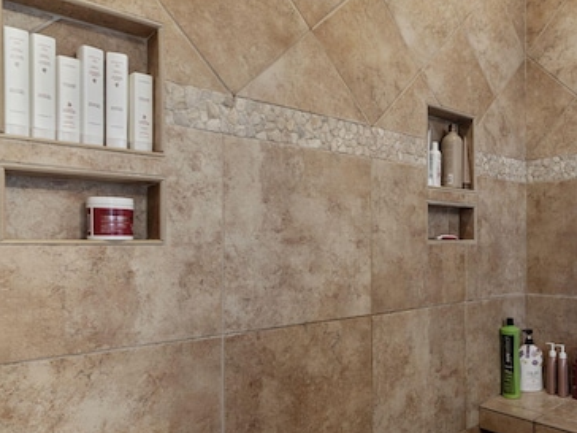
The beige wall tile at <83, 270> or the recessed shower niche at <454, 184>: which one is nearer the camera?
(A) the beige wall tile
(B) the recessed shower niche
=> (A)
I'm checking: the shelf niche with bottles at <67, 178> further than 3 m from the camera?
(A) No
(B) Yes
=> (A)
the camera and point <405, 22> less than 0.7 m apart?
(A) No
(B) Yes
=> (A)
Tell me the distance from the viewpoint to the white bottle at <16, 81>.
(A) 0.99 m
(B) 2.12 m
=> (A)
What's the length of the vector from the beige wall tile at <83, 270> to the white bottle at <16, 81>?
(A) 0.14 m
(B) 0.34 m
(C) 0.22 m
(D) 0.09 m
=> (B)
